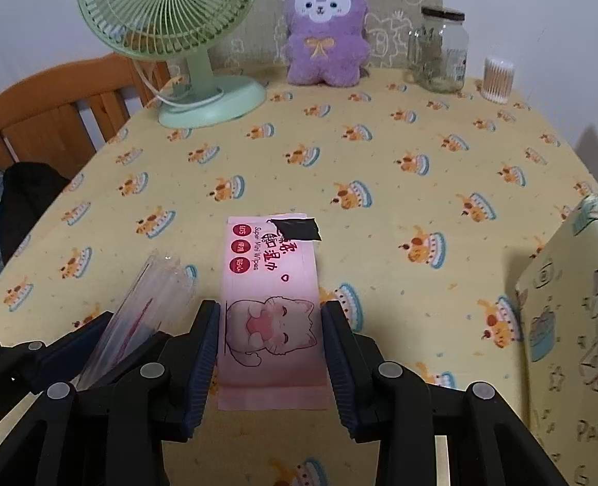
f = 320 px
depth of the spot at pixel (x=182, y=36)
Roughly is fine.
~29 cm
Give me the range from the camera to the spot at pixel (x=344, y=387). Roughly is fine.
~8 cm
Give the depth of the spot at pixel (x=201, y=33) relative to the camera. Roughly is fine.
~30 cm
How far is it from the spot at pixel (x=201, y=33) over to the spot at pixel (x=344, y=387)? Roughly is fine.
~38 cm
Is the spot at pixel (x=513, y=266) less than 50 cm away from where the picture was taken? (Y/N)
Y
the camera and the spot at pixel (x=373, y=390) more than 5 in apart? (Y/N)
N
